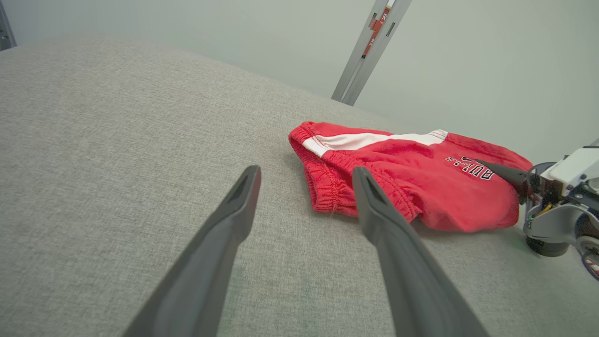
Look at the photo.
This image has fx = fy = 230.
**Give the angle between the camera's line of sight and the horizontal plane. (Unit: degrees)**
About 44°.

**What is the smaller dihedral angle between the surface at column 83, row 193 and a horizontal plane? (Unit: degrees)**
About 0°.

